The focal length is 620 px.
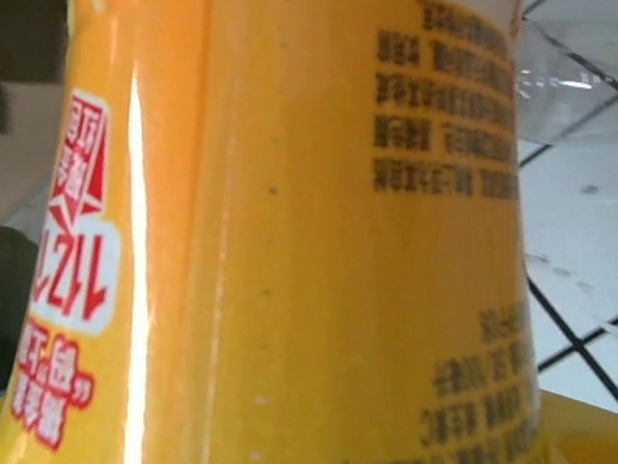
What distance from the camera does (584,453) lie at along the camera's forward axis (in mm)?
74

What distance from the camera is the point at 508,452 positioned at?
52mm

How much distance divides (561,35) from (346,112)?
380 mm

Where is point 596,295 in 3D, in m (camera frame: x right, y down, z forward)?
(0.128, 0.028, 0.291)

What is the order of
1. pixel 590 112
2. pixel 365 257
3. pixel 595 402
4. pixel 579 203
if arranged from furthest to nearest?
pixel 590 112, pixel 579 203, pixel 595 402, pixel 365 257

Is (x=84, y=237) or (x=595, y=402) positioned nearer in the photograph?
(x=84, y=237)

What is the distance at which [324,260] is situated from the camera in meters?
0.043

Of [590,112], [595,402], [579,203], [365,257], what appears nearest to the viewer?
[365,257]

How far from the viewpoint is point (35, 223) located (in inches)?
25.12

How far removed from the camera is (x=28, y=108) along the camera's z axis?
2.052 feet

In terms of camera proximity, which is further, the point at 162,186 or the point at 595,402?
the point at 595,402

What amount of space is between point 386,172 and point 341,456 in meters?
0.020

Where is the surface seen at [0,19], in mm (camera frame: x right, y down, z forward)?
(-68, -47, 127)

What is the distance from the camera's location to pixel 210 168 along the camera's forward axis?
4.4 centimetres

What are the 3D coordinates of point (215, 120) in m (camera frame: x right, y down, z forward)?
(-0.007, -0.008, 0.044)

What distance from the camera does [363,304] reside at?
4.4cm

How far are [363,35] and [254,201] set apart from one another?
0.014 metres

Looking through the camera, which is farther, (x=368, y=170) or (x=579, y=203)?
(x=579, y=203)

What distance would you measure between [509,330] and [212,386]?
25 millimetres

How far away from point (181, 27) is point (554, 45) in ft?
1.238

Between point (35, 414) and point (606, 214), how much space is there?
304 mm

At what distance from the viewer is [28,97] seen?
2.028 ft

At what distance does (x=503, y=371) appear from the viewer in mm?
52
